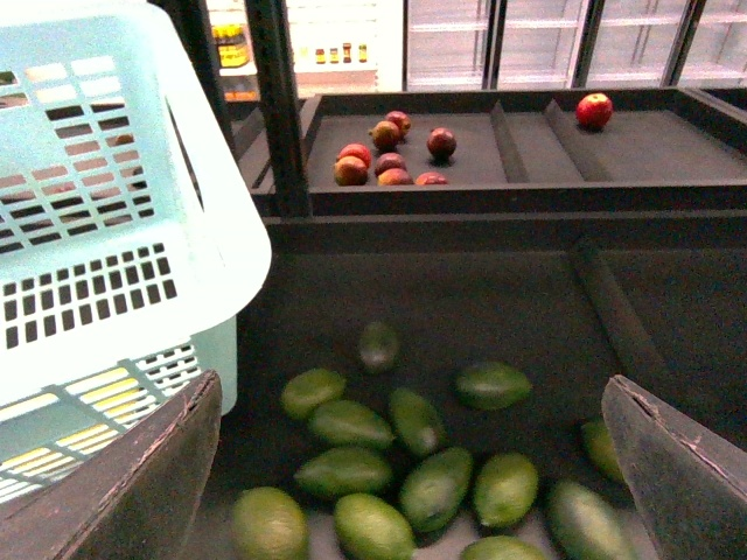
Operator: Going sideways, which direction moves the gripper away from the basket located at <135, 244>: right or left?
(A) left
(B) right
Robot: B
Operator: From the basket located at <135, 244> to the black post located at <263, 43>: what is the 3D move in camera-relative left/right, up/down and forward/back?
(A) left by 12.7 centimetres; up by 16.9 centimetres; back by 3.6 centimetres
(B) right by 12.7 centimetres; down by 16.9 centimetres; back by 3.6 centimetres
(C) left by 12.7 centimetres; down by 16.9 centimetres; back by 3.6 centimetres
(D) right by 12.7 centimetres; up by 16.9 centimetres; back by 3.6 centimetres
Robot: D
